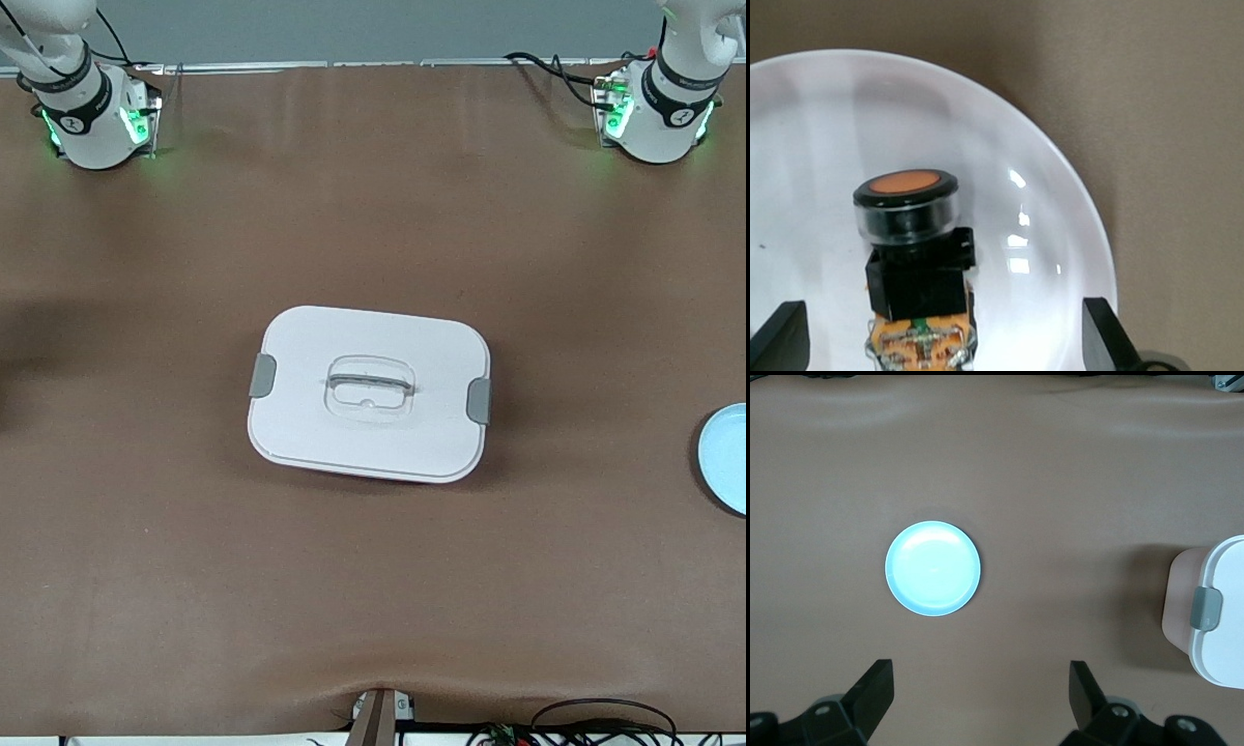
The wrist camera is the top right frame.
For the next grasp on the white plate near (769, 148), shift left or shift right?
left

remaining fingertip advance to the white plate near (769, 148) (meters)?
about 0.010 m

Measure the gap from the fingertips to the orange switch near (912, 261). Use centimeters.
about 2.5 cm

